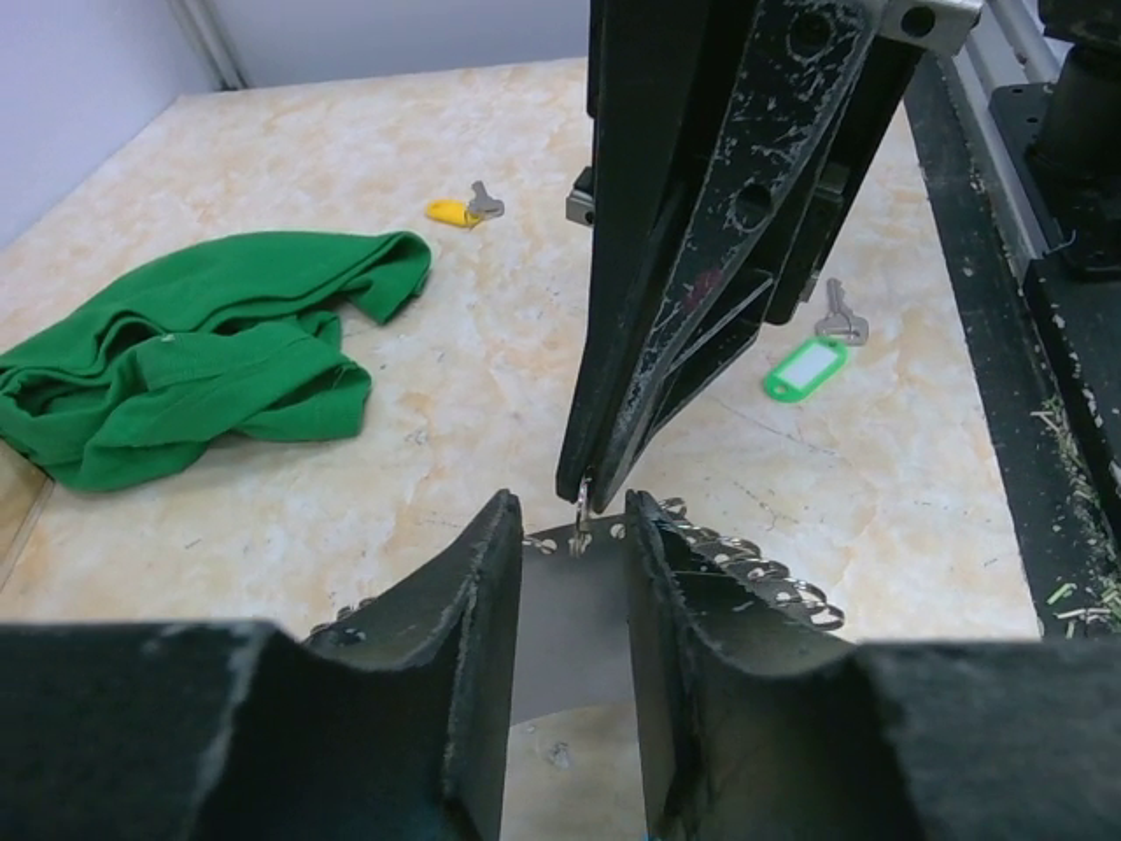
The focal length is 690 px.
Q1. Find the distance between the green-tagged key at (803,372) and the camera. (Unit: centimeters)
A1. Estimated at 33.5 cm.

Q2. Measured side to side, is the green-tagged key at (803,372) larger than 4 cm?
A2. Nope

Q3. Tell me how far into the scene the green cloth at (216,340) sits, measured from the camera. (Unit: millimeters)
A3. I'd estimate 333 mm.

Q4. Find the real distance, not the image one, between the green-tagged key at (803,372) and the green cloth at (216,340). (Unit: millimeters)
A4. 288 mm

